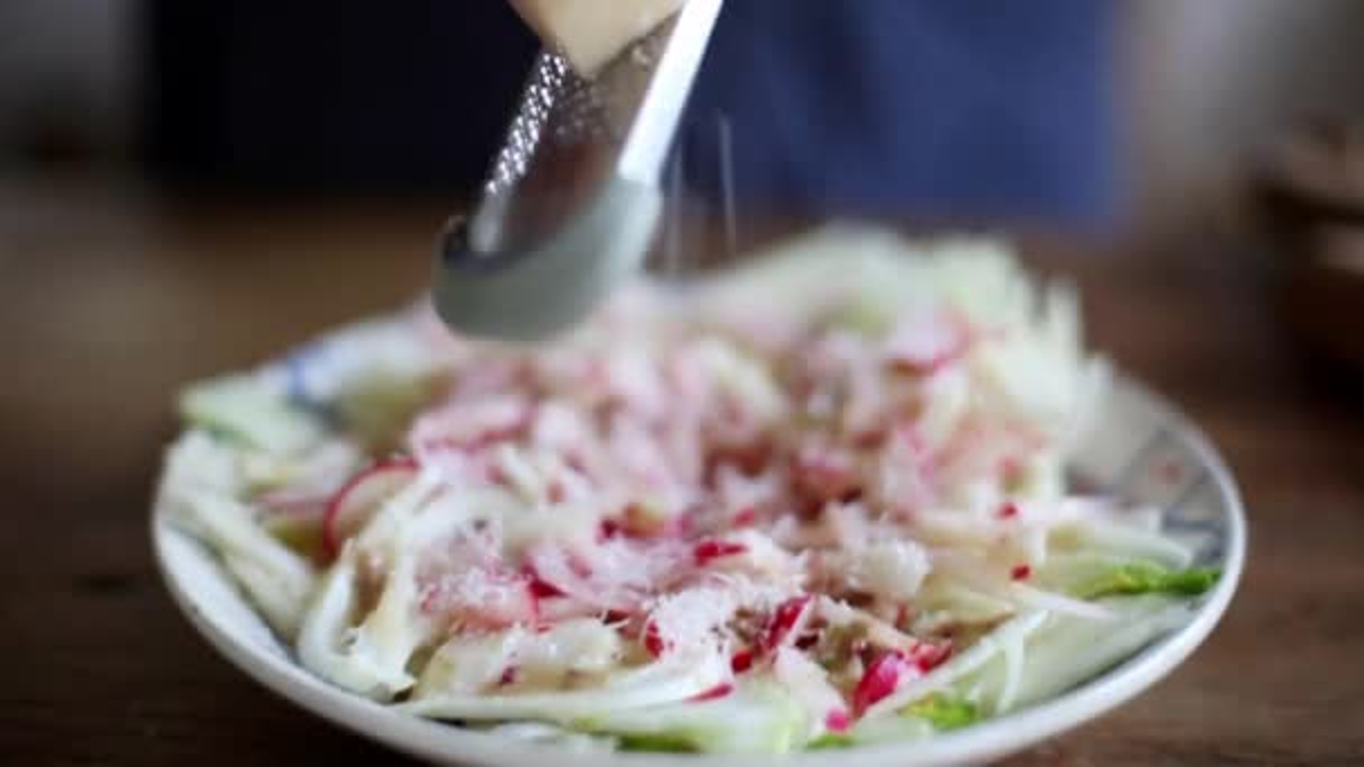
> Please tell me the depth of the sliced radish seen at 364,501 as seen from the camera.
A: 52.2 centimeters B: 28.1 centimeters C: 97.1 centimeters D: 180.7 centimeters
A
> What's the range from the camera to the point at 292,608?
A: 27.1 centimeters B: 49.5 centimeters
B
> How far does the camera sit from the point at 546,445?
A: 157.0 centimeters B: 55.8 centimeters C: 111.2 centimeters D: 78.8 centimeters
B
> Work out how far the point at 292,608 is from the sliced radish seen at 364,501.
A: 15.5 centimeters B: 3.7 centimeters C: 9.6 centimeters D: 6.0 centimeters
B
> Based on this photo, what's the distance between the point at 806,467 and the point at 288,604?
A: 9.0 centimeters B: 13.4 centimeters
B
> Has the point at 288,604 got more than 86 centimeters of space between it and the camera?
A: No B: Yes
A
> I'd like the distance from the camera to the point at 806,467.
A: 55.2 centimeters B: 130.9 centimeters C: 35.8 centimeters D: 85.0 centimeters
A
